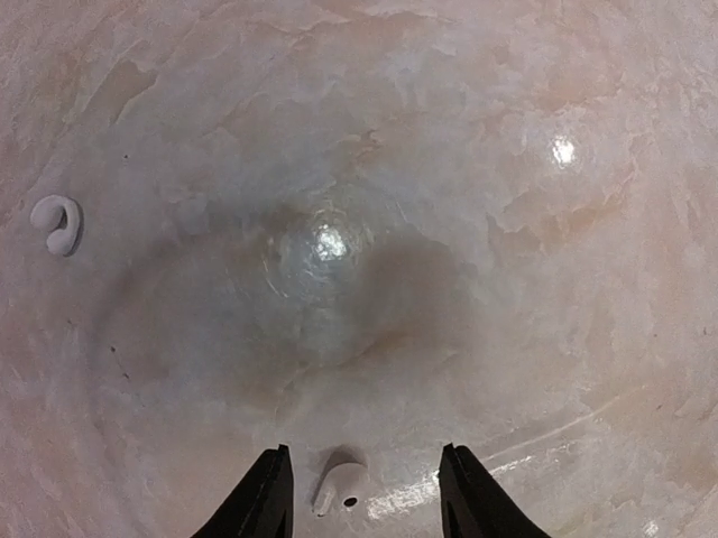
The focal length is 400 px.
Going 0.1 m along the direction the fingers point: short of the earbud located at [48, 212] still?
No.
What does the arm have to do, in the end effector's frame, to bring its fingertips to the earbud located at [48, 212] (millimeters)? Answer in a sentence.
Move 144 mm to the left, 48 mm up and 78 mm forward.
